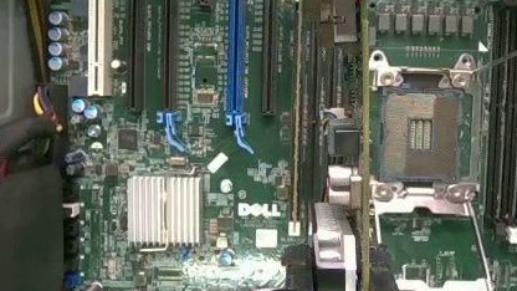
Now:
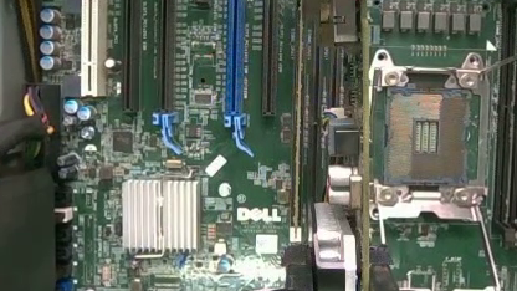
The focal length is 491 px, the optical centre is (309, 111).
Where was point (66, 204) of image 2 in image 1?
[73, 200]
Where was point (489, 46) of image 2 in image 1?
[481, 47]
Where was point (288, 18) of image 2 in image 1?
[287, 20]
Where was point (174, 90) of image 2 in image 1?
[177, 89]
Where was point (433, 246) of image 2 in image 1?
[427, 241]
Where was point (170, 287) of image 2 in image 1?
[174, 280]
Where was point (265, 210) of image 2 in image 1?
[265, 206]
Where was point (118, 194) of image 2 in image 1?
[123, 190]
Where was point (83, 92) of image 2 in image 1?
[90, 92]
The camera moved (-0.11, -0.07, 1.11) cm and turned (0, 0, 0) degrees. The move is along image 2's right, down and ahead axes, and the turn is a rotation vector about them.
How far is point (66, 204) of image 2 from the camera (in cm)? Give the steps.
In image 1: (73, 200)
Lens distortion: small
Corrected for the turn = (73, 200) rotated by (0, 0, 0) degrees = (73, 200)
Parallax in x = 73 - 66 = 7 px, too small to triangulate
Estimated depth: about 29.1 cm
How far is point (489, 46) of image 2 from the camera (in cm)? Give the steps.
In image 1: (481, 47)
Lens distortion: small
Corrected for the turn = (481, 47) rotated by (0, 0, 0) degrees = (481, 47)
Parallax in x = 481 - 489 = -8 px, too small to triangulate
Estimated depth: about 29.7 cm
